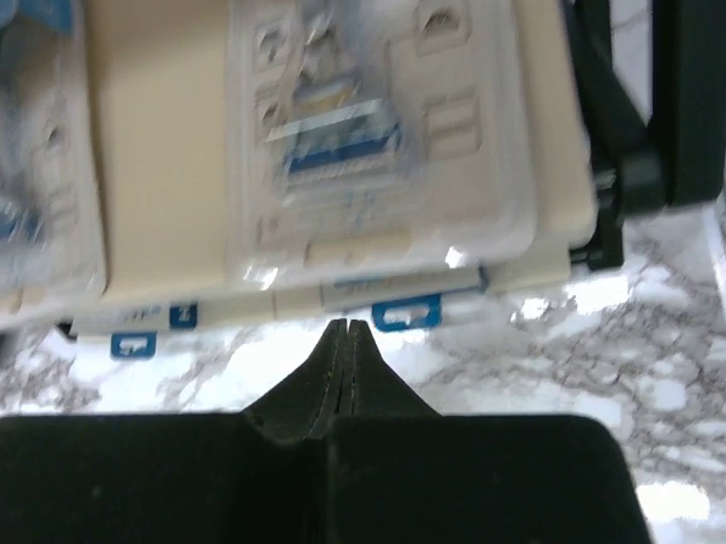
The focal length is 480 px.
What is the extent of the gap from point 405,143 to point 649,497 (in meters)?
0.309

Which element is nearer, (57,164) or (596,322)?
(57,164)

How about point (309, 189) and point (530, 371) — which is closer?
point (309, 189)

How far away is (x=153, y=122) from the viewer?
0.191 metres

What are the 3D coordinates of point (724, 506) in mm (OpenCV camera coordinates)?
(229, 149, 298)

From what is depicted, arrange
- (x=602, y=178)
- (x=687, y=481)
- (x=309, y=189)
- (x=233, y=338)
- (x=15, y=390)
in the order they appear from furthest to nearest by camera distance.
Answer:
(x=15, y=390), (x=233, y=338), (x=687, y=481), (x=309, y=189), (x=602, y=178)

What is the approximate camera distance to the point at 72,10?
20.9 cm

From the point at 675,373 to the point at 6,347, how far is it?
2.204ft

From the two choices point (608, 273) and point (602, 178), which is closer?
point (602, 178)

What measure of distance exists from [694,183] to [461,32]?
0.255ft

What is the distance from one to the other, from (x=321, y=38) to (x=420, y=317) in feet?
0.687

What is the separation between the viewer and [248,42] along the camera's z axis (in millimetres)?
174

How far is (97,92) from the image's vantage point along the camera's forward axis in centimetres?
20.5

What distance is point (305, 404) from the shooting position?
0.084m

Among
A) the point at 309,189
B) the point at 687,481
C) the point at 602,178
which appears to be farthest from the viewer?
the point at 687,481

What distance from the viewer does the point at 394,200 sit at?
14.4 centimetres

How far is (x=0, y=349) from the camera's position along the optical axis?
1.847ft

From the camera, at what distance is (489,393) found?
35.6 cm

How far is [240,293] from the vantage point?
0.554 ft

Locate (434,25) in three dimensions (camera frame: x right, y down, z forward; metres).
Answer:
(0.022, -0.076, 0.145)

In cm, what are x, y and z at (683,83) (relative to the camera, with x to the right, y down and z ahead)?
(7.6, -4.5, 11.1)

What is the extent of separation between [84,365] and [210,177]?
1.424 ft

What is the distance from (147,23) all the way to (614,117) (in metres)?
0.185
